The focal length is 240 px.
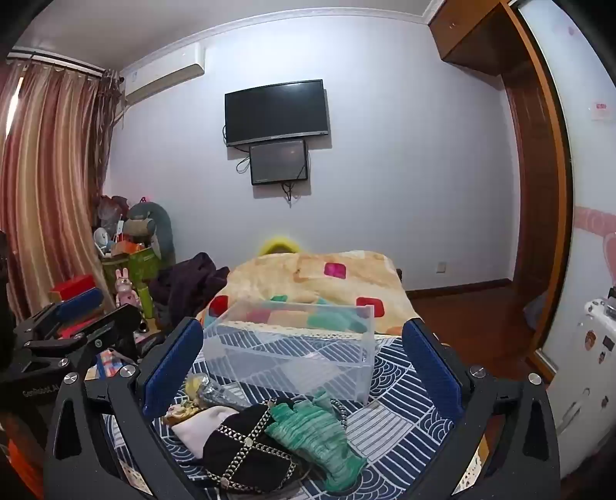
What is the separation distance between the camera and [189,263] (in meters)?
0.955

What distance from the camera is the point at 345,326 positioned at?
1.412 feet

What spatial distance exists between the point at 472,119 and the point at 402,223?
1136 mm

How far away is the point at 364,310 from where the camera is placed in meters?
0.391

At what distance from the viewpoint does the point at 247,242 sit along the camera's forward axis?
1.738 meters

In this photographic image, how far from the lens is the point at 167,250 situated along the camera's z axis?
5.399 feet

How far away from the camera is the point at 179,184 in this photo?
65.00 inches

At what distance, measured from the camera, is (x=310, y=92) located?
4.448 ft

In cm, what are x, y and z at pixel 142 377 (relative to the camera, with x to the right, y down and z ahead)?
(-5.7, 4.3, 6.3)

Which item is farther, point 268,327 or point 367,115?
point 367,115

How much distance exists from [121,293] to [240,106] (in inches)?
55.71

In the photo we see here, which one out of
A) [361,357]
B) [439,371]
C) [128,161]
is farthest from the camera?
[128,161]

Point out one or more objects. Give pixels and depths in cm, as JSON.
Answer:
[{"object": "green glove", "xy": [319, 434], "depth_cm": 17.3}, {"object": "black pouch", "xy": [246, 453], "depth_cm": 14.6}]

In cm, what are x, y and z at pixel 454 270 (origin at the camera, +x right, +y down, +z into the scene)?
(127.1, 12.1, 167.7)

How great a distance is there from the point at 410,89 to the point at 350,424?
1980 mm

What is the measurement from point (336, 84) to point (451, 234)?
4.709 ft

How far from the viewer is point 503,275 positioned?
165.0 centimetres

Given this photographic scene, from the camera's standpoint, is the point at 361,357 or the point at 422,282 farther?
the point at 422,282
